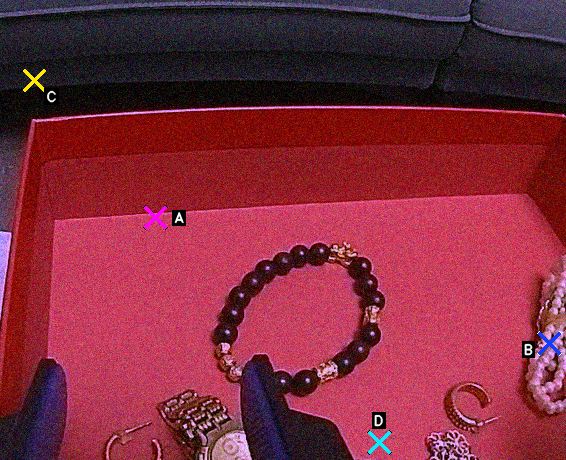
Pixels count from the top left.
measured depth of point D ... 16.5 cm
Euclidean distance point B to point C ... 69.4 cm
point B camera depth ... 19.5 cm
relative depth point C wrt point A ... 45.4 cm
